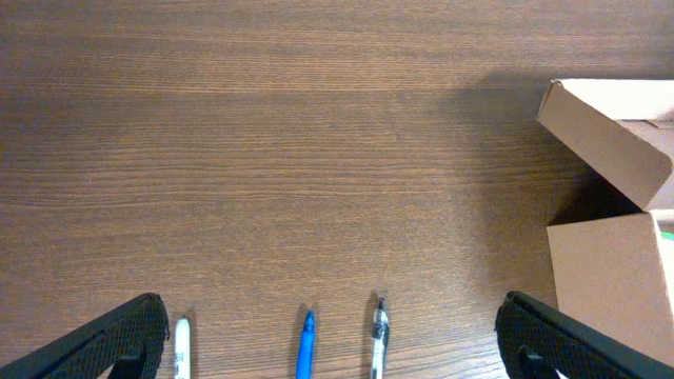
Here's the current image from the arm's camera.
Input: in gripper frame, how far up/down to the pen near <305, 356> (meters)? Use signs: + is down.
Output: 0.171
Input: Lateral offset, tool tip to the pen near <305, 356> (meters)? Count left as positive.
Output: 0.026
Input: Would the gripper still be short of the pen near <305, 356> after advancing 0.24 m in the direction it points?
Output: no
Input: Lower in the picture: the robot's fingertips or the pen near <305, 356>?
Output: the pen near <305, 356>
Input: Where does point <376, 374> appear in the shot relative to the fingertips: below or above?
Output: below
